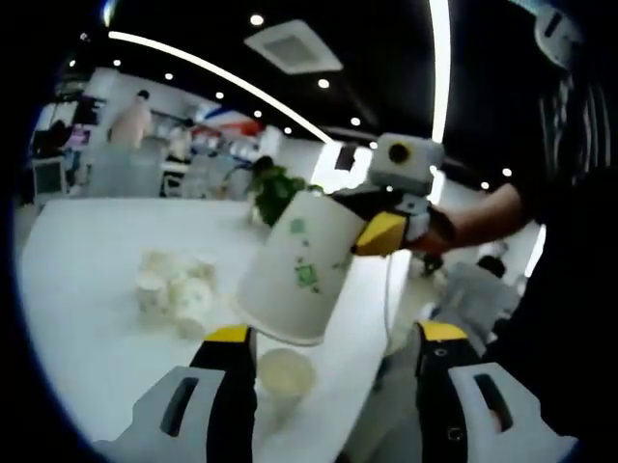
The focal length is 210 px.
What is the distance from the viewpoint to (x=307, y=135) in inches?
230.96

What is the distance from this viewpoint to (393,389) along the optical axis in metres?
0.266

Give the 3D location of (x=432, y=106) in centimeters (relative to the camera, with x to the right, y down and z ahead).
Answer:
(161.1, -207.8, 248.7)

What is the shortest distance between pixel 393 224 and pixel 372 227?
0.68 inches

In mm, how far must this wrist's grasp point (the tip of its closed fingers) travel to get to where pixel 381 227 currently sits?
71

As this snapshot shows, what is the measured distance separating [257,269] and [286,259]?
19 millimetres

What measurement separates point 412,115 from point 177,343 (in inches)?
159.35

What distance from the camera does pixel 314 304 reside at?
10.8cm

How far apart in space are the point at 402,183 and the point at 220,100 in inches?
230.19

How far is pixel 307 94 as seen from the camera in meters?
3.563

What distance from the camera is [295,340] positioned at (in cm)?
10.3

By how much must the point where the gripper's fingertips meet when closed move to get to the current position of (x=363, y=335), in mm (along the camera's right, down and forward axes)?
(78, 172, 303)

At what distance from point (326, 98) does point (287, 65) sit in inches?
73.15

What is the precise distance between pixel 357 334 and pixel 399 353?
106 millimetres

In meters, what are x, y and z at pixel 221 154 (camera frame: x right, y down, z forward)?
(-2.613, -1.984, 4.150)

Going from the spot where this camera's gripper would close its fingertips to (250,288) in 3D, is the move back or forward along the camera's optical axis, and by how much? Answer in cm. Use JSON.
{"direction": "back", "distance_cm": 1.9}

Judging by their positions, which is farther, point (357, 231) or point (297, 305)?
point (357, 231)

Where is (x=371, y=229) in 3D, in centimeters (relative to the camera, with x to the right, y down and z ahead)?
(2.7, -0.6, 13.6)

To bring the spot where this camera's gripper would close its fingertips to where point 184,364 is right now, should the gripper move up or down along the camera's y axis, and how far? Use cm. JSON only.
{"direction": "down", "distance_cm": 13.1}

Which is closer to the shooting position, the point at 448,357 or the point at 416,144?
the point at 448,357

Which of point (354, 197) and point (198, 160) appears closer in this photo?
point (354, 197)

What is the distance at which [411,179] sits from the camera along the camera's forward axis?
20.9 cm

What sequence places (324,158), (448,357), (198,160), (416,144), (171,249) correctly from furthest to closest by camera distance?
1. (324,158)
2. (198,160)
3. (171,249)
4. (416,144)
5. (448,357)

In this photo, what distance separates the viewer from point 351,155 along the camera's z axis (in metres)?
2.257

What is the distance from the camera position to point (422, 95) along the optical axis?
7.622 ft

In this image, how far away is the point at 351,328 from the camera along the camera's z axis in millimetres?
443

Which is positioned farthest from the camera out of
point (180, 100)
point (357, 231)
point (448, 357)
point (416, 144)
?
point (180, 100)
